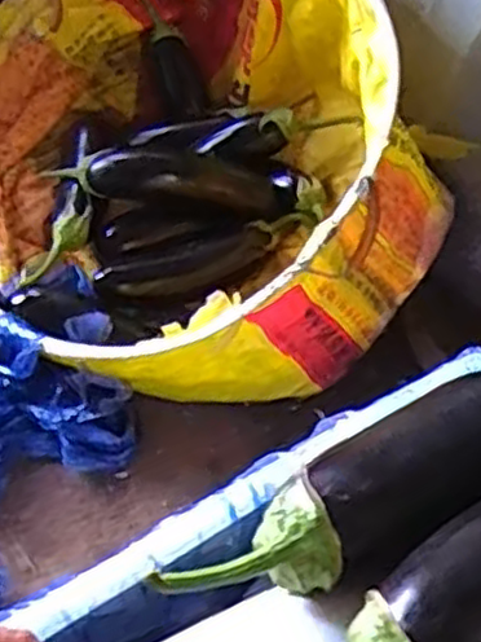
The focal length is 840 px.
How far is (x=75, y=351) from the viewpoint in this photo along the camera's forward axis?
32.43 inches

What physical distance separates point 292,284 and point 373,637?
1.242 ft

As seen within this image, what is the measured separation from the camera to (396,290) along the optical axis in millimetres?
920

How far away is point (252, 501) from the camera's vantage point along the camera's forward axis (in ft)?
1.726

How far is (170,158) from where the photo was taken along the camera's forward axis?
3.089ft

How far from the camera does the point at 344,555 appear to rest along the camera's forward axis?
47.4cm

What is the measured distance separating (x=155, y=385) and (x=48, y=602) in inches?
16.81

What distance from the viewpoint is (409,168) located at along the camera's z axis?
2.817ft

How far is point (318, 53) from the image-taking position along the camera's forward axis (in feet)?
3.320

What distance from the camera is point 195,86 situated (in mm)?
1176

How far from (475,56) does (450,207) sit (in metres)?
0.176

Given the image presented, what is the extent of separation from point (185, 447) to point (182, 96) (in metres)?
0.531

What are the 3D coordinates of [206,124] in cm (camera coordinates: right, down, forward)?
(-4.5, -25.7, 108.0)

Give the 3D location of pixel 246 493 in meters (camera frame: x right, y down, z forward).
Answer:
(0.003, 0.103, 0.531)

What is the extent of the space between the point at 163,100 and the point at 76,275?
34.4 cm

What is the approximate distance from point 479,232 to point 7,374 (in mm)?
554

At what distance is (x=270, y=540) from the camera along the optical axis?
46.0 cm

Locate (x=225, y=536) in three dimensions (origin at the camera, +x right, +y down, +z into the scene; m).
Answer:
(-0.009, 0.123, 0.508)
